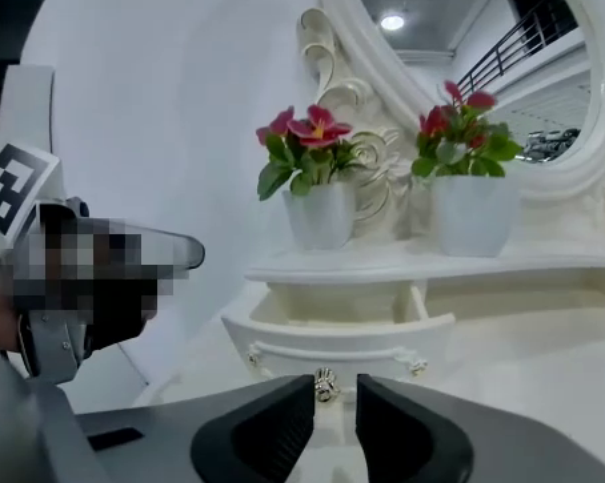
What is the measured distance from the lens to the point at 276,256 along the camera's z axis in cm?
22.6

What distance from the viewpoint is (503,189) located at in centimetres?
10.5

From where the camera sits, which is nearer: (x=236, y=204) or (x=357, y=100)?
(x=357, y=100)

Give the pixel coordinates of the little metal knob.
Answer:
[327,382]

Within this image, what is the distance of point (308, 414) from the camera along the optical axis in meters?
0.083

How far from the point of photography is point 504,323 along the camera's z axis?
5.80 inches

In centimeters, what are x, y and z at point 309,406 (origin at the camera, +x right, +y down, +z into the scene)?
(0.1, 8.6, 8.5)

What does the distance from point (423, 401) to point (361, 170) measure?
22.4cm

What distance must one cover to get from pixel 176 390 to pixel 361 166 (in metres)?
0.319

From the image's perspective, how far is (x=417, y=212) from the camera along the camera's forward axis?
243 mm

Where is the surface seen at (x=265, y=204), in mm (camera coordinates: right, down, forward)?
(-63, -64, 349)

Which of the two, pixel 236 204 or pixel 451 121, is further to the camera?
pixel 236 204

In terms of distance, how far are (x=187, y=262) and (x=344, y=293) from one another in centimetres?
13.9

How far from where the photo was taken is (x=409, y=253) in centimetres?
16.9

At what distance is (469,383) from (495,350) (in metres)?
0.055

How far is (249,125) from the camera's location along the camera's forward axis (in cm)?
32.1

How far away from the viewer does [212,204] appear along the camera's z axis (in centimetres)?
38.1

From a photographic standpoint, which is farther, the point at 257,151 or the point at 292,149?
the point at 257,151
